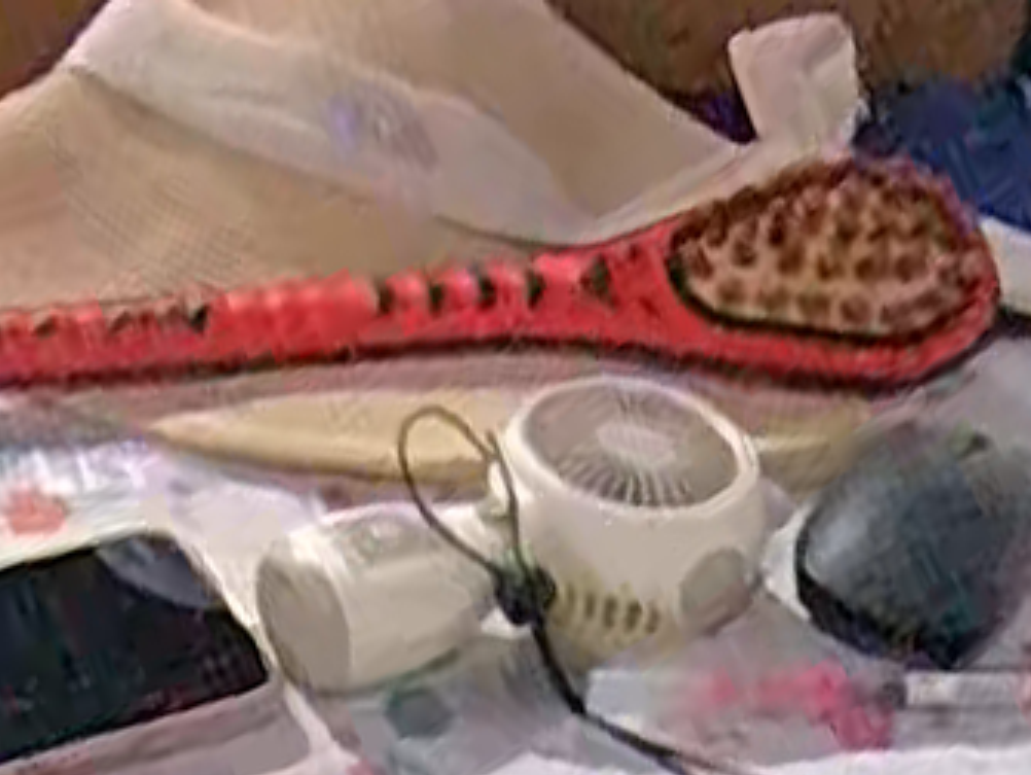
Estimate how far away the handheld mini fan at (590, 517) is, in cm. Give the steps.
Endpoints: (254, 582), (767, 494)
Real span ≈ 12.7 cm
Span in pixels = √((767 − 254)² + (582 − 494)²) = 520 px
Focal length ≈ 2190 px
Depth = focal length × real span / span in pixels = 2190 × 12.7 / 520 = 53.5 cm
